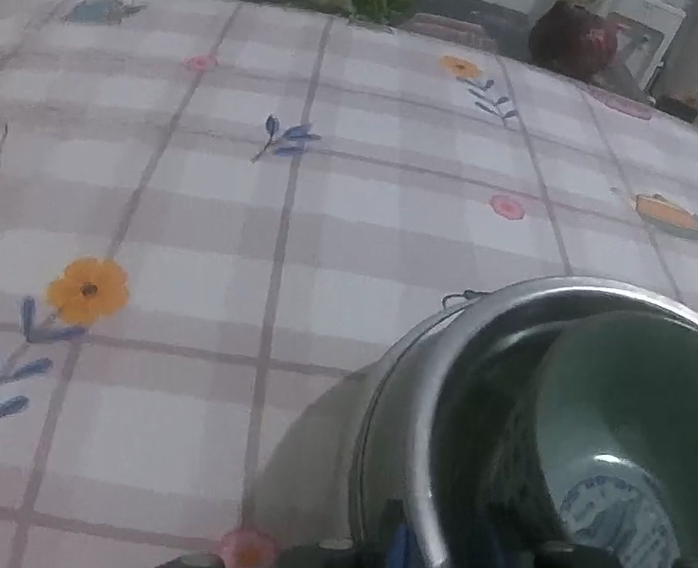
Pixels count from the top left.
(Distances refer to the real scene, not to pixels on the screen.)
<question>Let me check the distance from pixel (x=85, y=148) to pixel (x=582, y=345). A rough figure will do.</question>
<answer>about 0.27 meters</answer>
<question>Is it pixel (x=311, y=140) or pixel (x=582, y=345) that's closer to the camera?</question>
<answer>pixel (x=582, y=345)</answer>
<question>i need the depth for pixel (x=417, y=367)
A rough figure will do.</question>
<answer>about 0.17 meters</answer>
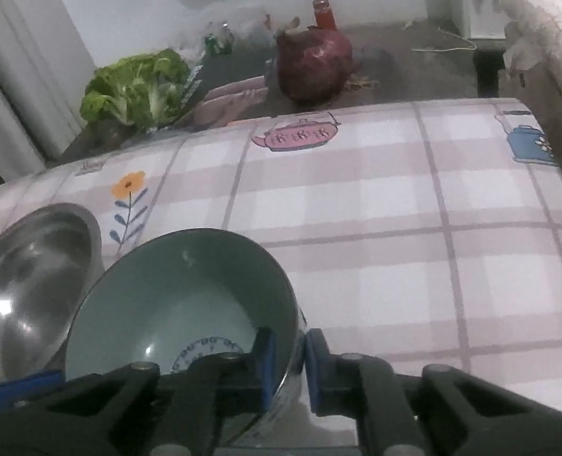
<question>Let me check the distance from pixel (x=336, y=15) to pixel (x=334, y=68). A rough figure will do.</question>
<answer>about 1.53 meters</answer>
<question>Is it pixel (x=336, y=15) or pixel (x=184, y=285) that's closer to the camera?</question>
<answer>pixel (x=184, y=285)</answer>
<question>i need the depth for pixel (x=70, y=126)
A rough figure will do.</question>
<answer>about 1.60 meters</answer>
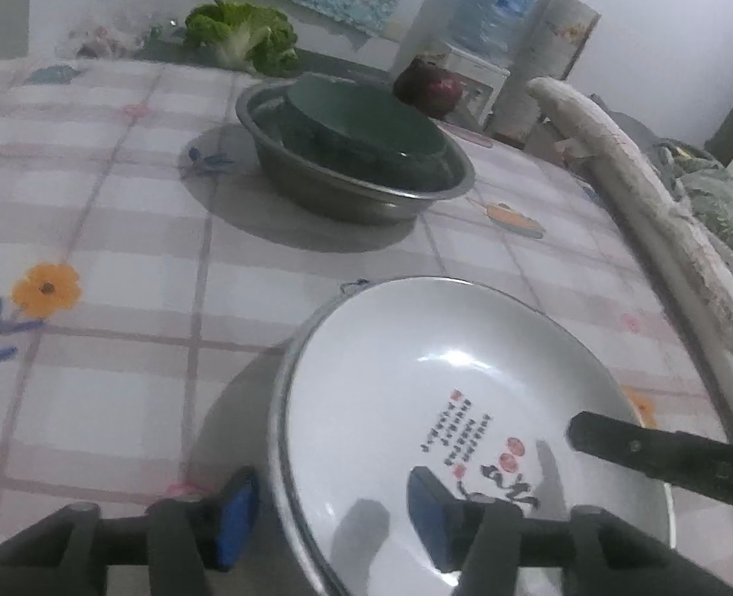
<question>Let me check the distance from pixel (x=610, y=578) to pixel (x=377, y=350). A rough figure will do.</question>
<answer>about 0.15 meters</answer>
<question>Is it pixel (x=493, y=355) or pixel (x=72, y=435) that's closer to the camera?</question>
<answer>pixel (x=72, y=435)</answer>
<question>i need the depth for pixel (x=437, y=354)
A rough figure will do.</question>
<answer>about 0.22 meters</answer>
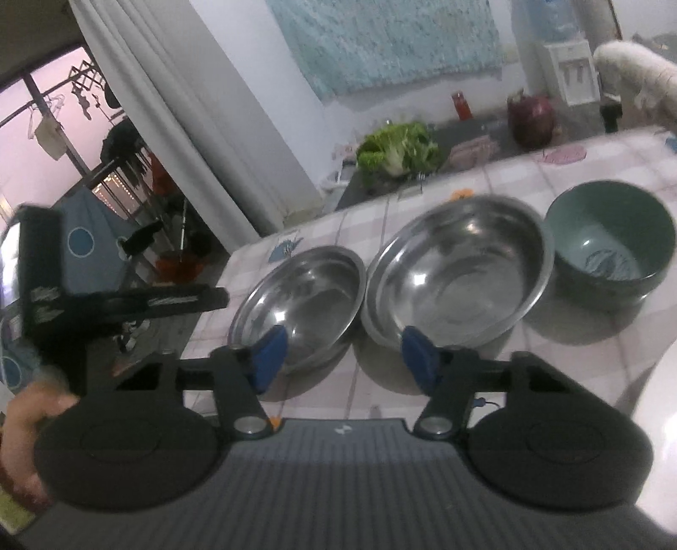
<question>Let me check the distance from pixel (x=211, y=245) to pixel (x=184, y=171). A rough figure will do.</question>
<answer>about 0.82 meters</answer>
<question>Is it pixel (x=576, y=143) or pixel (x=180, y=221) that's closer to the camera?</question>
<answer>pixel (x=576, y=143)</answer>
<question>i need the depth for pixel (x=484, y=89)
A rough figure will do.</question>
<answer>about 1.59 meters</answer>
